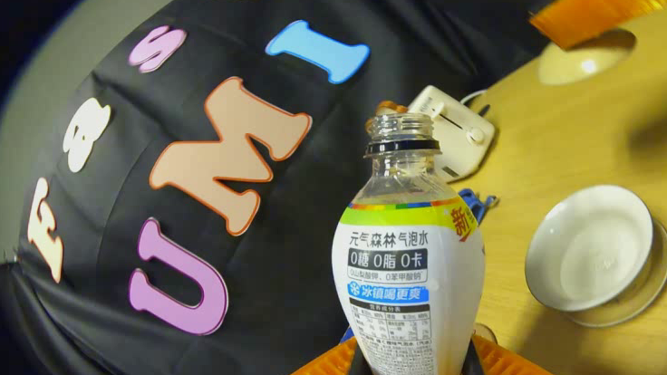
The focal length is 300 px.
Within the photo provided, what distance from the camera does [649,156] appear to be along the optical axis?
4.98 inches

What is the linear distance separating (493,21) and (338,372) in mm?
963

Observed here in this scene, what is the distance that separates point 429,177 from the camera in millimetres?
95

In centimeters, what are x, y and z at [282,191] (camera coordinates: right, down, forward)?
(-12.8, 0.9, 71.1)

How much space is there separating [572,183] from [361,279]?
26.1cm

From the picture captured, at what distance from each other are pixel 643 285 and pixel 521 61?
0.894 metres

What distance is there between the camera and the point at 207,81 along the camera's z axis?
78.1 centimetres

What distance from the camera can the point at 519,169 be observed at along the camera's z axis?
0.330 meters

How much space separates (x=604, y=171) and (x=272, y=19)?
0.981 meters

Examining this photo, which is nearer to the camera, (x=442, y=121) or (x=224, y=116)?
(x=442, y=121)

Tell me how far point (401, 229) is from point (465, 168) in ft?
1.370

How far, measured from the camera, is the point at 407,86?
72.1cm

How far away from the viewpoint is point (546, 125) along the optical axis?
1.082ft

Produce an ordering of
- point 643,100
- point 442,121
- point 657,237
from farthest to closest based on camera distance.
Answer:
1. point 442,121
2. point 643,100
3. point 657,237

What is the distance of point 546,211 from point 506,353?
0.686 ft

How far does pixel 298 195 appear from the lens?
71.6cm

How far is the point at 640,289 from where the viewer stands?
7.5 cm

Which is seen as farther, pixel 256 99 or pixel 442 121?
pixel 256 99

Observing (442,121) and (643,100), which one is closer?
(643,100)

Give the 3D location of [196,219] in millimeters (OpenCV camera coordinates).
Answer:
(-347, 77, 663)

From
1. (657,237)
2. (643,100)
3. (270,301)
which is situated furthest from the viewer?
(270,301)

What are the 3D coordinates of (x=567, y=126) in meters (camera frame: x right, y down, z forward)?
(0.290, -0.102, 0.276)

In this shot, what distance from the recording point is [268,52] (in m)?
0.783
